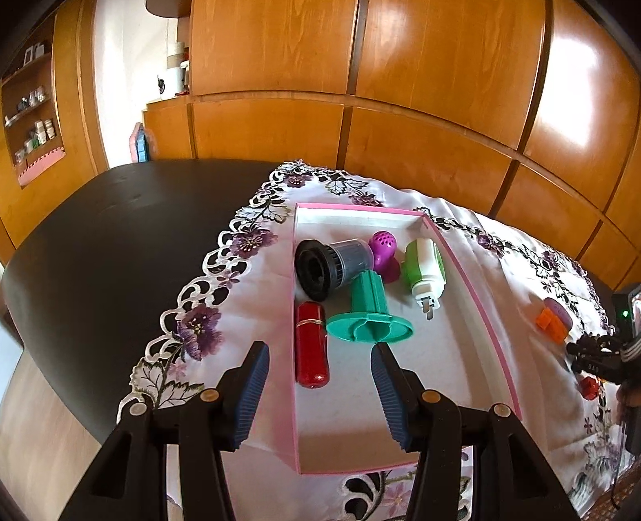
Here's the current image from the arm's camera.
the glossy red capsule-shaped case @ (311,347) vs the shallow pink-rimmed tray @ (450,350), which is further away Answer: The shallow pink-rimmed tray.
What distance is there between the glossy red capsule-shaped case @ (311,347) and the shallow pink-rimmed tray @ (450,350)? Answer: 14.1 centimetres.
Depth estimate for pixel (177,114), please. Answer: 50.3 centimetres.
